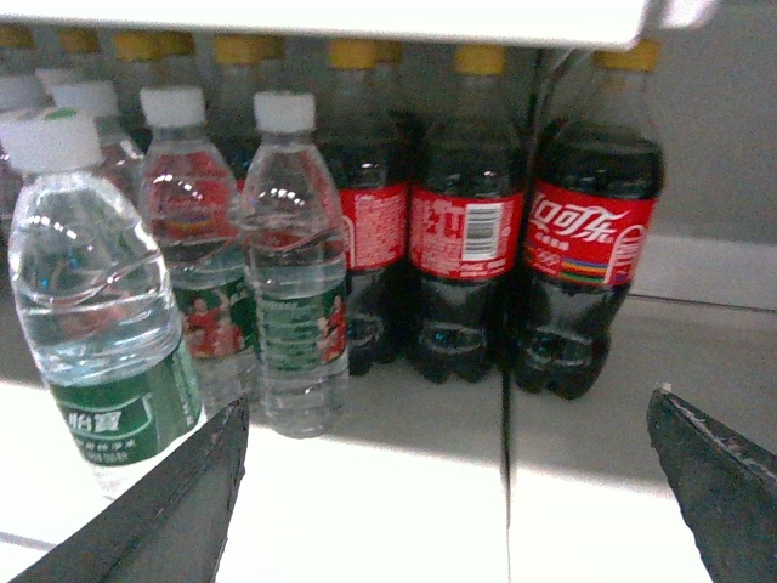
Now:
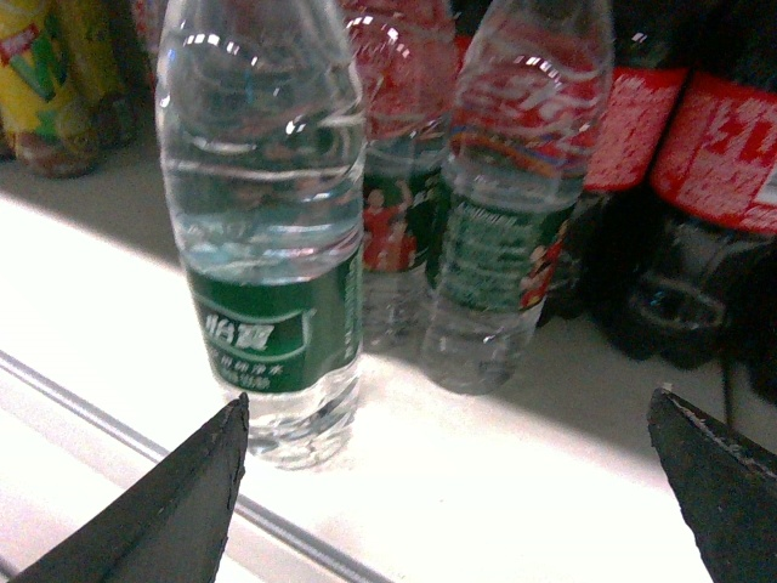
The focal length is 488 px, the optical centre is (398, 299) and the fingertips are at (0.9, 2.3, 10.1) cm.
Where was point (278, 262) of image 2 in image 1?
[117, 365]
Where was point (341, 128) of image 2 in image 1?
[144, 266]
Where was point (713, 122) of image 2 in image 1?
[424, 214]
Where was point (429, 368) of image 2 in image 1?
[277, 423]
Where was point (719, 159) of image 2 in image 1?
[435, 237]
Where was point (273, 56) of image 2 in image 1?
[87, 233]
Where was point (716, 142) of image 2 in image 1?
[430, 227]
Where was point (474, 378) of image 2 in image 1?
[310, 422]
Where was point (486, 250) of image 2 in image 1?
[284, 327]
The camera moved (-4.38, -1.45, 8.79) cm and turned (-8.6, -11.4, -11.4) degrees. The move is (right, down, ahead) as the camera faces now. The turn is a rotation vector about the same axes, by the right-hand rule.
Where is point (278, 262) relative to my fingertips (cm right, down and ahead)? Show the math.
Same point in image 1: (117, 365)
Lens distortion: too large to triangulate
Estimated depth ~ 14.7 cm
Right of the camera = (x - centre x) * depth / focal length = (278 - 398) * 14.7 / 488 = -3.6 cm
Down from the camera = (y - centre y) * depth / focal length = (262 - 299) * 14.7 / 488 = -1.1 cm
Offset = (right, down, depth) - fingertips = (-3.6, -1.1, 14.7) - (0.9, 2.3, 10.1) = (-4.5, -3.4, 4.6) cm
Between the fingers? no
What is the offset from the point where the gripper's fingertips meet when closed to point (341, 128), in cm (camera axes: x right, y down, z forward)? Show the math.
Same point in image 1: (144, 266)
Lens distortion: small
Without the rotation = (144, 266) rotated by (8.6, 11.4, 11.4) degrees = (269, 158)
Disparity in x = 269 - 341 = -72 px
Pixels from centre = 269 - 398 = -129 px
Depth = (focal length * move right - pixels from centre * move ahead) / disparity = (488 * (-4.38) - (-129) * 8.79) / (-72) = (-2137.44 - (-1133.91)) / (-72) = -1003.53 / (-72) = 13.9 cm
Right of the camera = (x - centre x) * depth / focal length = (341 - 398) * 13.9 / 488 = -1.6 cm
Down from the camera = (y - centre y) * depth / focal length = (128 - 299) * 13.9 / 488 = -4.9 cm
Offset = (right, down, depth) - fingertips = (-1.6, -4.9, 13.9) - (0.9, 2.3, 10.1) = (-2.5, -7.2, 3.8) cm
Between the fingers? no
